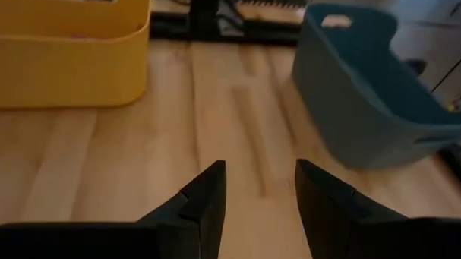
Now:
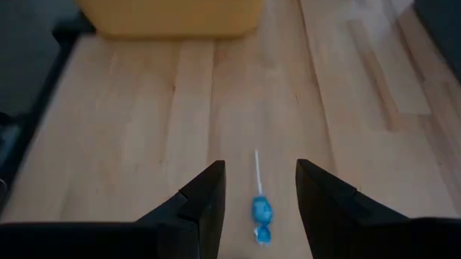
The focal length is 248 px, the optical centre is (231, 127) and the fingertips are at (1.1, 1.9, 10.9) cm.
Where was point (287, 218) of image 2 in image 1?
out of view
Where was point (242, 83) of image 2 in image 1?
[120, 154]
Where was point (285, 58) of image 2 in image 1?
[170, 125]
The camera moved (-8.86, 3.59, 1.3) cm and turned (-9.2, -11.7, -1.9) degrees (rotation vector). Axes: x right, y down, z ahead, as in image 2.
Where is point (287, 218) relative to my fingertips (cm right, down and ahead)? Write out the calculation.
Same point in image 1: out of view, so can't triangulate
Depth ≈ 23.6 cm
Right of the camera ≈ 5.4 cm
Down from the camera ≈ 8.8 cm
From the fingertips = (right, down, depth) - fingertips = (5.4, 8.8, 23.6) - (1.1, 1.9, 10.9) = (4.3, 6.9, 12.7) cm
Would closing now pinch that exact spot? no
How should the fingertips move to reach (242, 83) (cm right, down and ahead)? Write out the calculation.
Same point in image 1: (120, 154)
Lens distortion: small
With the camera's turn undone = (120, 154) rotated by (9.2, 11.7, 1.9) degrees = (177, 111)
Shift in x = 177 - 242 = -65 px
Pixels from centre = 177 - 231 = -54 px
Depth = (focal length * move right - pixels from centre * move ahead) / shift = (248 * (-8.86) - (-54) * 1.3) / (-65) = (-2197.28 - (-70.2)) / (-65) = -2127.08 / (-65) = 32.7 cm
Right of the camera = (x - centre x) * depth / focal length = (242 - 231) * 32.7 / 248 = 1.5 cm
Down from the camera = (y - centre y) * depth / focal length = (83 - 127) * 32.7 / 248 = -5.8 cm
From the fingertips = (right, down, depth) - fingertips = (1.5, -5.8, 32.7) - (1.1, 1.9, 10.9) = (0.4, -7.7, 21.8) cm
Would closing now pinch that exact spot? no
